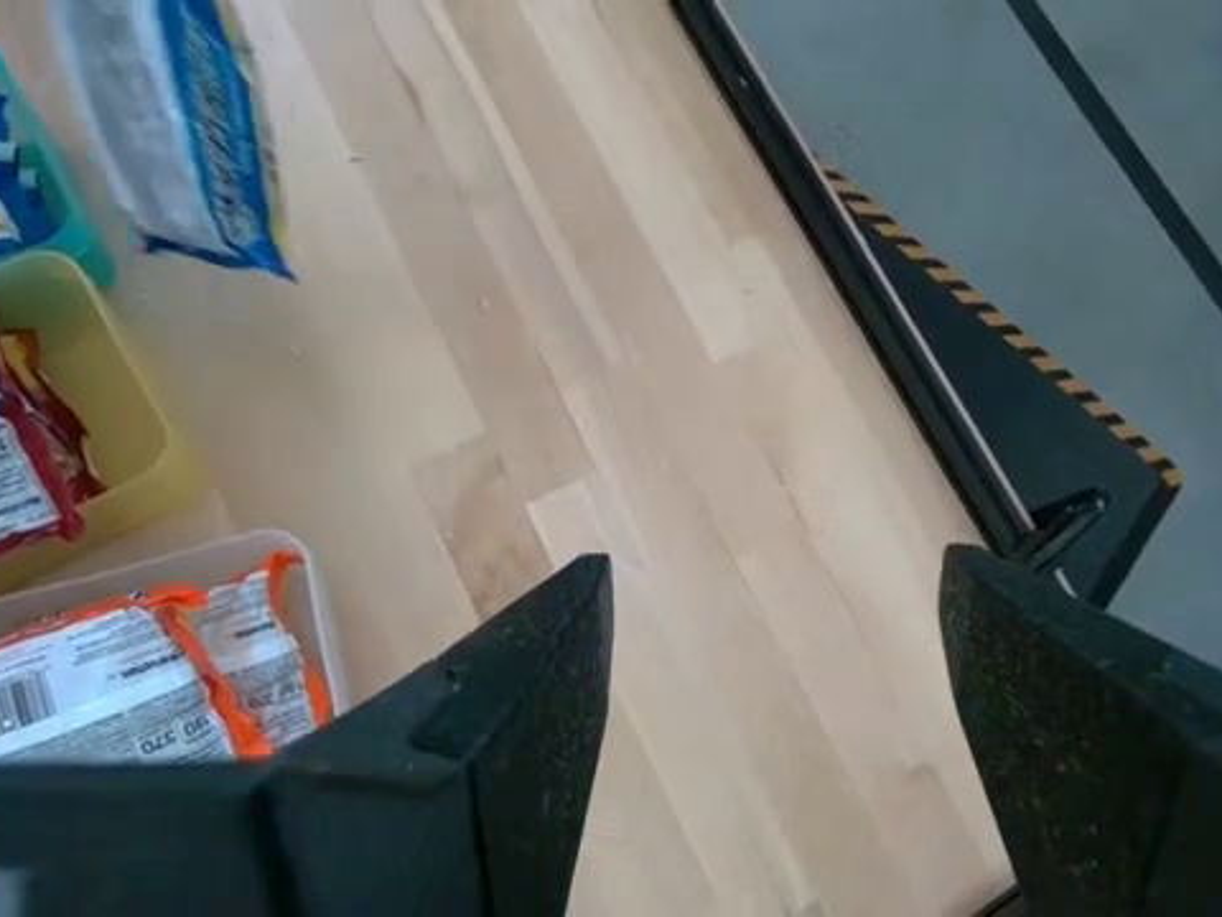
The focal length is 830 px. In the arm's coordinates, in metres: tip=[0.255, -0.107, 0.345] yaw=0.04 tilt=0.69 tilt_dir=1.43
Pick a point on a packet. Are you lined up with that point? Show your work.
Packet: at (95, 689)
Going straight down, the gripper lands at: (619, 696)
Gap right in the picture ≈ -0.217 m
Gap up in the picture ≈ -0.003 m
Picture right, in the arm's axes = (cos(yaw), sin(yaw)) = (cos(0.04), sin(0.04)) = (0.999, 0.040)
Picture up, in the arm's axes = (-sin(yaw), cos(yaw)) = (-0.040, 0.999)
Move = gap right · picture right + gap up · picture up = -0.217 · (0.999, 0.040) + (-0.003) · (-0.040, 0.999) = (-0.217, -0.012) m
New position = tip + move = (0.255, -0.107) + (-0.217, -0.012) = (0.038, -0.119) m
Distance to move = √((-0.217)² + (-0.012)²) = 0.217 m
Lined up (within 0.02 m)? 0.217 ≥ 0.02, so no
